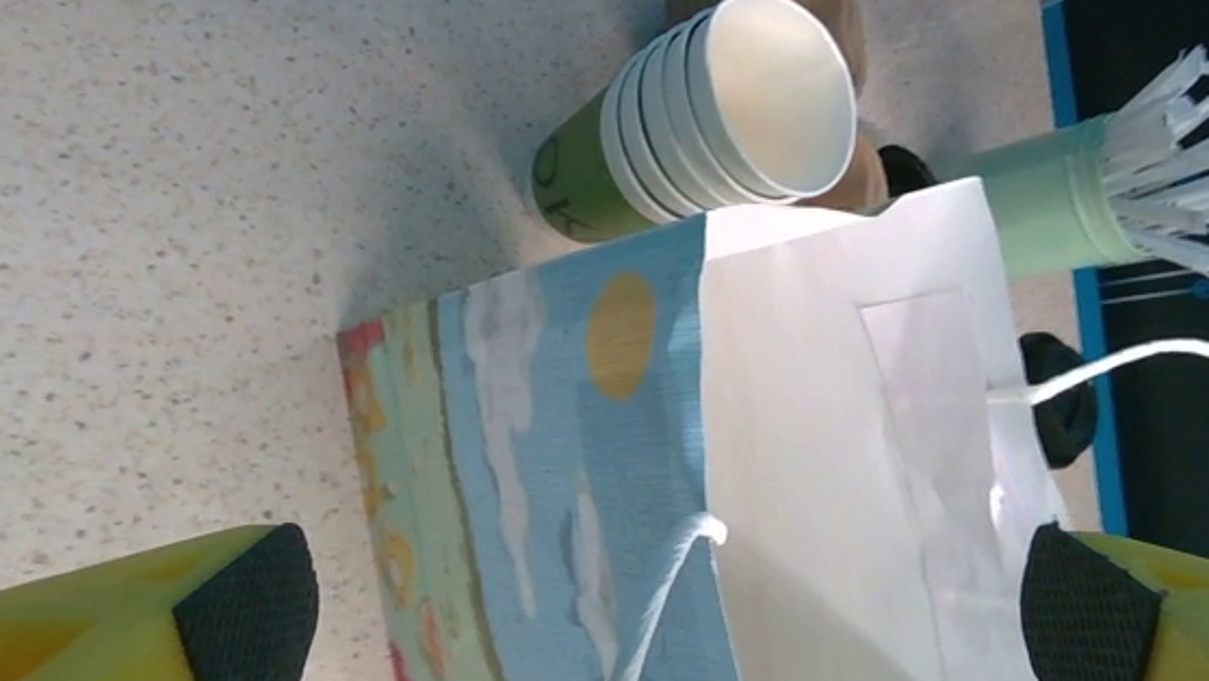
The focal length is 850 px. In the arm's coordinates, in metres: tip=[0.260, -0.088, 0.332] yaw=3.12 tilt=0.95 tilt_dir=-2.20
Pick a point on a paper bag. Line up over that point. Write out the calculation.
Paper bag: pixel (514, 419)
Going straight down, the gripper lands at: (177, 504)
Gap right in the image ≈ 0.057 m
Gap up in the image ≈ 0.027 m
Image right, in the arm's axes = (cos(yaw), sin(yaw)) = (cos(3.12), sin(3.12)) = (-1.000, 0.022)
Image up, in the arm's axes = (-sin(yaw), cos(yaw)) = (-0.022, -1.000)
Move = gap right * image right + gap up * image up = 0.057 * (-1.000, 0.022) + 0.027 * (-0.022, -1.000) = (-0.058, -0.026) m
Goal = tip + move = (0.260, -0.088) + (-0.058, -0.026) = (0.202, -0.114) m
Distance to move = sqrt((-0.058)^2 + (-0.026)^2) = 0.064 m
Lined up before the move (within 0.02 m)? 0.064 >= 0.02, so no
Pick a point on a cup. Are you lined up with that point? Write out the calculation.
Cup: pixel (770, 87)
Going straight down, the gripper lands at: (177, 504)
Gap right in the image ≈ 0.189 m
Gap up in the image ≈ 0.182 m
Image right, in the arm's axes = (cos(yaw), sin(yaw)) = (cos(3.12), sin(3.12)) = (-1.000, 0.022)
Image up, in the arm's axes = (-sin(yaw), cos(yaw)) = (-0.022, -1.000)
Move = gap right * image right + gap up * image up = 0.189 * (-1.000, 0.022) + 0.182 * (-0.022, -1.000) = (-0.193, -0.178) m
Goal = tip + move = (0.260, -0.088) + (-0.193, -0.178) = (0.067, -0.266) m
Distance to move = sqrt((-0.193)^2 + (-0.178)^2) = 0.263 m
Lined up (within 0.02 m)? 0.263 >= 0.02, so no
